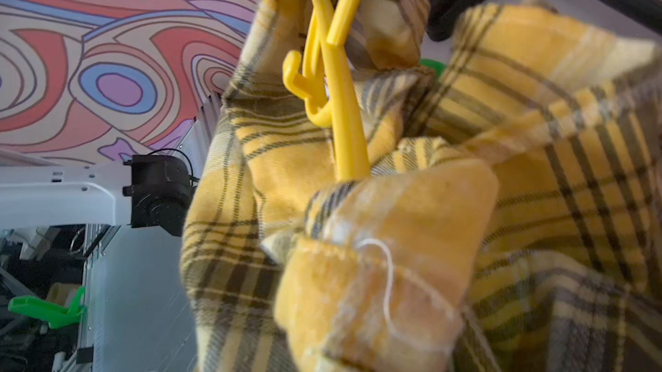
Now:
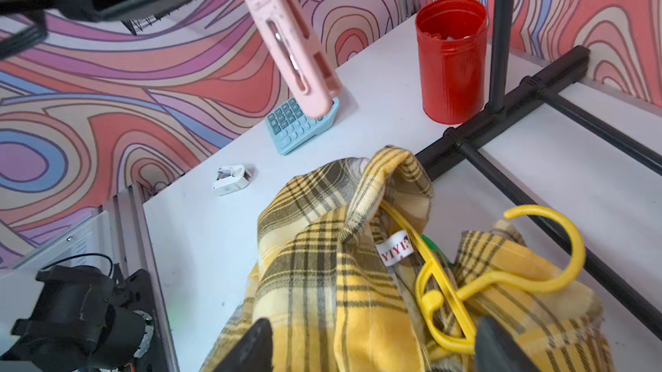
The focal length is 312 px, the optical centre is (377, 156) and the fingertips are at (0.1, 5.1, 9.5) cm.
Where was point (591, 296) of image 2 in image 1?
[644, 53]
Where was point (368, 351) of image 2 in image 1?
[276, 196]
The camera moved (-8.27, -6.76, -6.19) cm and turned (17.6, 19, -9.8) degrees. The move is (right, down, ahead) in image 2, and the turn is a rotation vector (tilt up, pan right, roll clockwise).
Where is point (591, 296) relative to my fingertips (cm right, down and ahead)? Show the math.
In image 1: (644, 53)
Lens distortion: small, but non-square pixels can throw off triangulation
Estimated depth ≈ 20.2 cm
Right of the camera ≈ 13.9 cm
Down from the camera ≈ 8.5 cm
From the fingertips = (right, down, depth) - fingertips = (13.9, 8.5, 20.2) - (0.1, 5.1, 9.5) = (13.8, 3.4, 10.7) cm
If I closed now, would that point be between the fingertips? no
